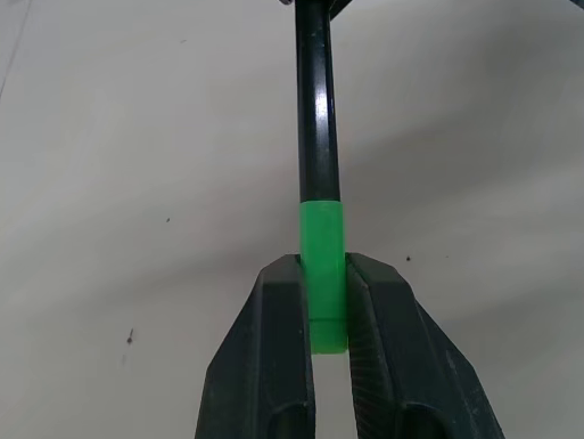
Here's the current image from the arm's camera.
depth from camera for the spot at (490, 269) Estimated at 17.2 centimetres.
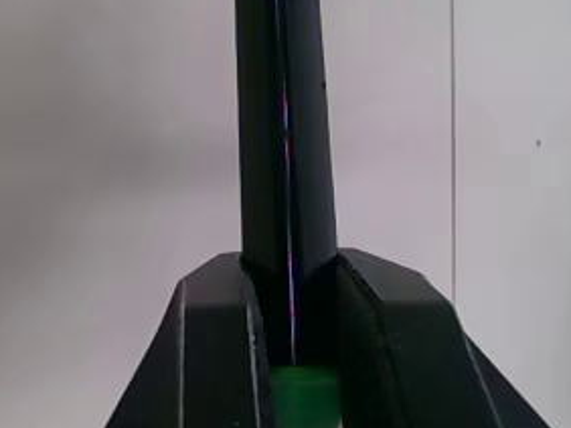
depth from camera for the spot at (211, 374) Estimated at 6.8 centimetres.
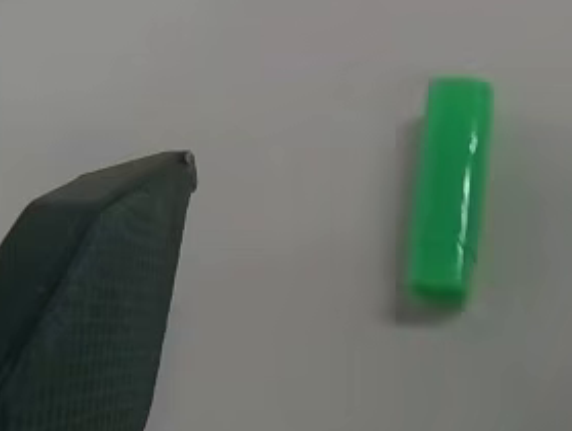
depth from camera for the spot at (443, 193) Estimated at 11.3 centimetres.
